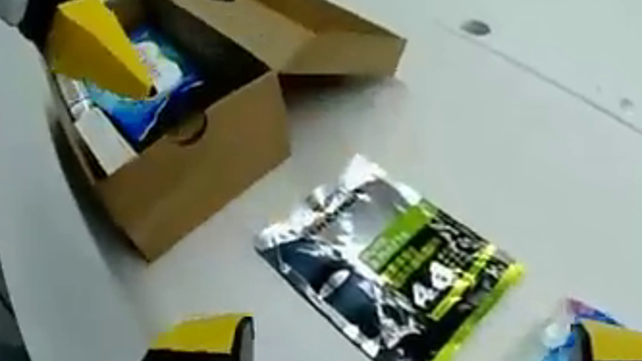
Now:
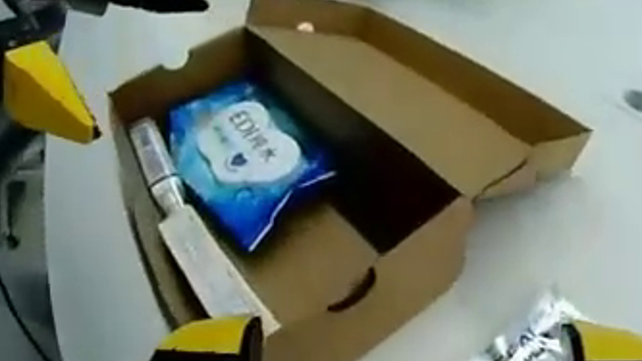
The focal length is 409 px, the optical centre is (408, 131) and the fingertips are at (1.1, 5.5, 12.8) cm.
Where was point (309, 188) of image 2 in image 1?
[182, 93]
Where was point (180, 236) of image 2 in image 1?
[90, 129]
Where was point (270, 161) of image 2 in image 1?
[158, 79]
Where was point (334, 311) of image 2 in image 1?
[181, 146]
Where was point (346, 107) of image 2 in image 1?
[209, 28]
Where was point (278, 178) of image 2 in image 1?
[162, 90]
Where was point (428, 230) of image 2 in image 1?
[246, 94]
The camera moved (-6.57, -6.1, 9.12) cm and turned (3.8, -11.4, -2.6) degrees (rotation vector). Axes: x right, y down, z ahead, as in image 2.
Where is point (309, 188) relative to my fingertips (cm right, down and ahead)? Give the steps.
In image 1: (182, 93)
Lens distortion: too large to triangulate
Estimated depth ~ 29.2 cm
Right of the camera ~ -7.3 cm
Down from the camera ~ 4.1 cm
From the fingertips = (right, down, depth) - fingertips = (-7.3, 4.1, 29.2) - (1.1, 5.5, 12.8) = (-8.4, -1.4, 16.4) cm
Would closing now pinch that exact spot? no
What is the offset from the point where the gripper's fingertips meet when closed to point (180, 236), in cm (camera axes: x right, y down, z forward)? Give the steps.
In image 1: (90, 129)
Lens distortion: too large to triangulate
Estimated depth ~ 21.2 cm
Right of the camera ~ -13.7 cm
Down from the camera ~ 6.3 cm
From the fingertips = (right, down, depth) - fingertips = (-13.7, 6.3, 21.2) - (1.1, 5.5, 12.8) = (-14.8, 0.8, 8.4) cm
Would closing now pinch that exact spot? no
